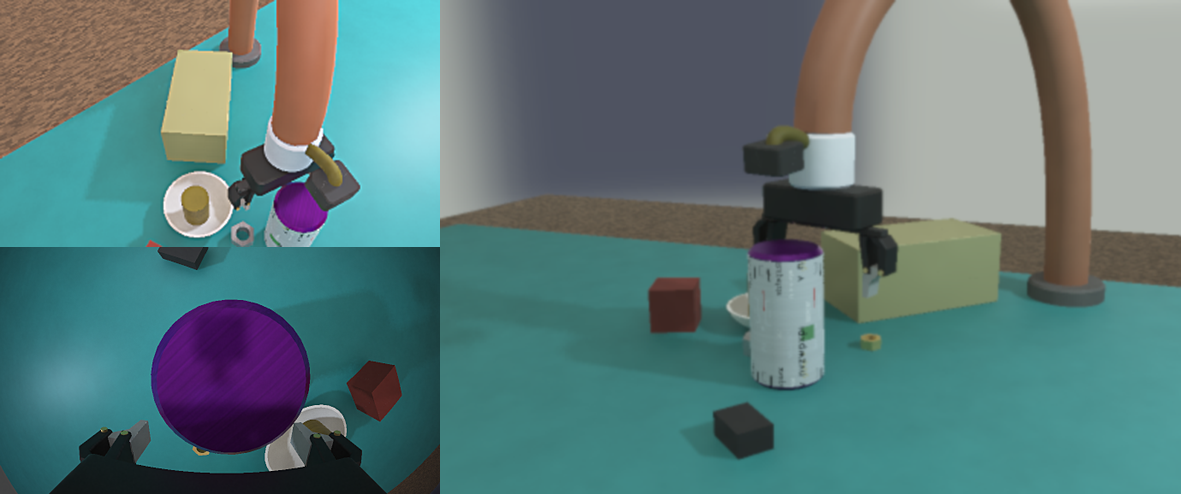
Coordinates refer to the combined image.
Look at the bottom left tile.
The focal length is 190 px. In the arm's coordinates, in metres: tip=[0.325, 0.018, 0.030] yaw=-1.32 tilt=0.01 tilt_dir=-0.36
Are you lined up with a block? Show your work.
Block: at (183, 249)
Going straight down, the gripper lands at: (220, 400)
Offset right in the picture ~ -0.040 m
Offset up in the picture ~ 0.154 m
Picture right, in the arm's axes = (cos(yaw), sin(yaw)) = (cos(-1.32), sin(-1.32)) = (0.248, -0.969)
Picture up, in the arm's axes = (-sin(yaw), cos(yaw)) = (0.969, 0.248)
Move = offset right * picture right + offset up * picture up = -0.040 * (0.248, -0.969) + 0.154 * (0.969, 0.248) = (0.139, 0.077) m
Target = tip + move = (0.325, 0.018) + (0.139, 0.077) = (0.464, 0.095) m
Length of the move = sqrt(0.139**2 + 0.077**2) = 0.159 m
Lined up (within 0.02 m)? 0.159 >= 0.02, so no
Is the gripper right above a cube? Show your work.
Cube: at (375, 389)
Going straight down, the gripper lands at: (220, 400)
Offset right in the picture ~ 0.162 m
Offset up in the picture ~ 0.018 m
Picture right, in the arm's axes = (cos(yaw), sin(yaw)) = (cos(-1.32), sin(-1.32)) = (0.248, -0.969)
Picture up, in the arm's axes = (-sin(yaw), cos(yaw)) = (0.969, 0.248)
Move = offset right * picture right + offset up * picture up = 0.162 * (0.248, -0.969) + 0.018 * (0.969, 0.248) = (0.058, -0.153) m
Target = tip + move = (0.325, 0.018) + (0.058, -0.153) = (0.383, -0.135) m
Length of the move = sqrt(0.058**2 + (-0.153)**2) = 0.164 m
Lined up (within 0.02 m)? 0.164 >= 0.02, so no
